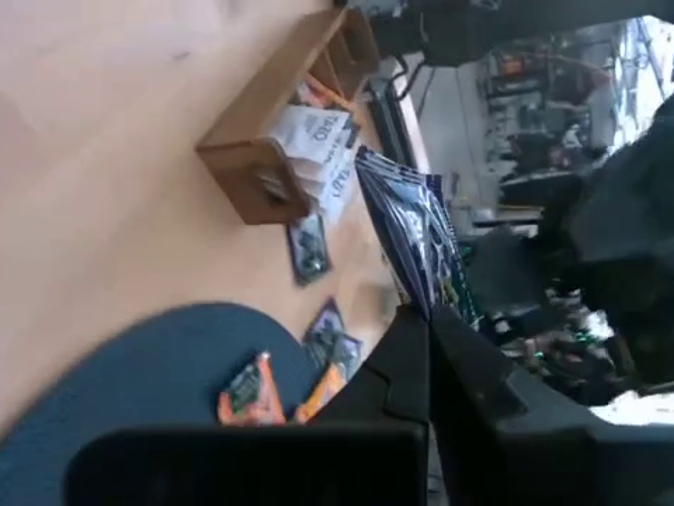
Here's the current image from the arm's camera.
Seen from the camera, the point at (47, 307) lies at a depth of 9.6 inches.
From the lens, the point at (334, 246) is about 20.9 inches away.
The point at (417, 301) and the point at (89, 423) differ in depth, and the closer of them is the point at (417, 301).
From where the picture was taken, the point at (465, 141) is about 159.6 inches away.
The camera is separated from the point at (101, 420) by 10.5 inches.
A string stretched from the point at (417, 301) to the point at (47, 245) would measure 8.7 inches.
